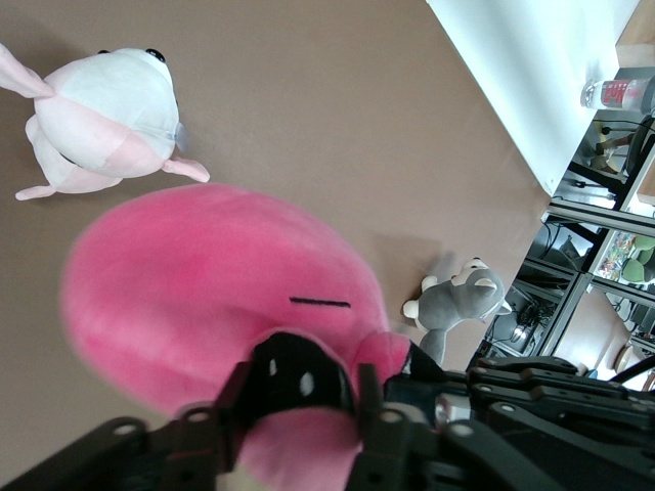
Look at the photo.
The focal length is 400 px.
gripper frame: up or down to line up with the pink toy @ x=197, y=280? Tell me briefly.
It's up.
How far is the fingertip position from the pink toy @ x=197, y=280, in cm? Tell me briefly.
I estimate 7.3 cm.
